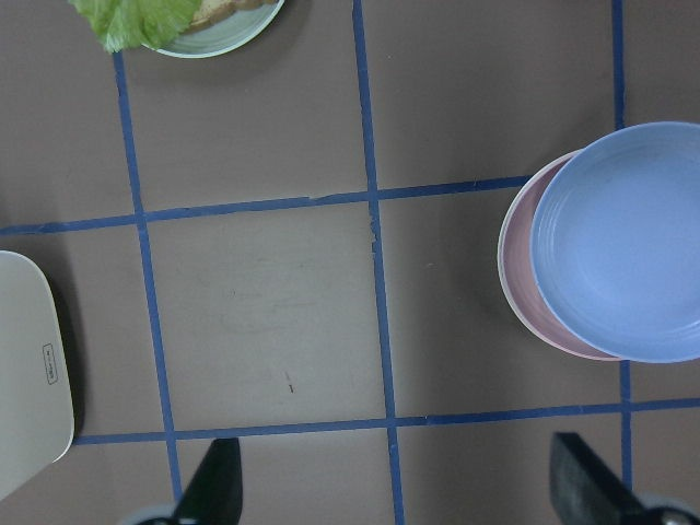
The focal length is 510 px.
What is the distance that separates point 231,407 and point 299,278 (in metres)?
0.16

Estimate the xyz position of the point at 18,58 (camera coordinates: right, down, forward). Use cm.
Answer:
(-34.0, -21.0, 51.3)

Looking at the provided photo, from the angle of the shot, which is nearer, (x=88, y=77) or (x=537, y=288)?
(x=537, y=288)

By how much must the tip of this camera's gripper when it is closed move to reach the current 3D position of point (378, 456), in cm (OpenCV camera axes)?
(1.6, 14.9, 38.4)

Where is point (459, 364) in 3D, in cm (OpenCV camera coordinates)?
(11.1, 10.4, 52.5)

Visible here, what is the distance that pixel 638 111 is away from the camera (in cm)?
48.4

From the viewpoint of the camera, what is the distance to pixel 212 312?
1.753ft

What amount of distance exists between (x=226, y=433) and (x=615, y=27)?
1.850 ft

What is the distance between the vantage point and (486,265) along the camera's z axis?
511 millimetres

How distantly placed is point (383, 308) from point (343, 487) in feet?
0.66

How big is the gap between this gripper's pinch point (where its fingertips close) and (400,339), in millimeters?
368

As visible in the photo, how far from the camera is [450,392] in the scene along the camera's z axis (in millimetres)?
530

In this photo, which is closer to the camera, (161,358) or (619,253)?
(619,253)

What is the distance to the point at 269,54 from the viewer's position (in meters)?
0.50

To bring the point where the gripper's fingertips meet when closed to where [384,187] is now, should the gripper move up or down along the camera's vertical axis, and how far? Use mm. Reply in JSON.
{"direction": "up", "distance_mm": 134}

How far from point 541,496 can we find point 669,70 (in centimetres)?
44.5

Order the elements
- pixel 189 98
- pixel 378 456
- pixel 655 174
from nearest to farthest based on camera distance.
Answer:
pixel 655 174 < pixel 189 98 < pixel 378 456

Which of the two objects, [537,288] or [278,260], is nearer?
[537,288]

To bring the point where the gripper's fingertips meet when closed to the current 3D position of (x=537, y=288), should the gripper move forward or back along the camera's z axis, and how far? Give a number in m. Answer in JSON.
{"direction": "forward", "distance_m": 0.307}

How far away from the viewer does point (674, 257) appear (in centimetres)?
48.5

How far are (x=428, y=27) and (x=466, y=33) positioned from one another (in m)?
0.04

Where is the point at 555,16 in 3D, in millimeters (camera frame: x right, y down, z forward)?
(191, -234, 477)

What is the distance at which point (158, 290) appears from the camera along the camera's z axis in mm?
535

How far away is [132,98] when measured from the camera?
51.1cm

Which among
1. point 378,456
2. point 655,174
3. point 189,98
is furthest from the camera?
point 378,456

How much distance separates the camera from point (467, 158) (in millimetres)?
498

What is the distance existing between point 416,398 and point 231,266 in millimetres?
238
